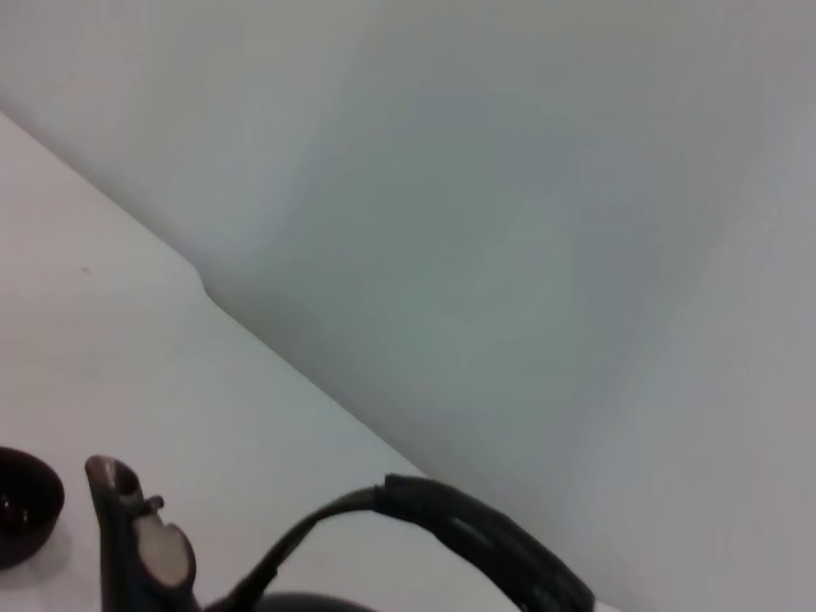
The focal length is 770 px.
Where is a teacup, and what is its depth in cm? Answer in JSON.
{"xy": [26, 504], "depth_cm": 30.9}
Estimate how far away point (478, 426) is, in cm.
51.0
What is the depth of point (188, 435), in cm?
42.5
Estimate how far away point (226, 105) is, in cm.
60.6
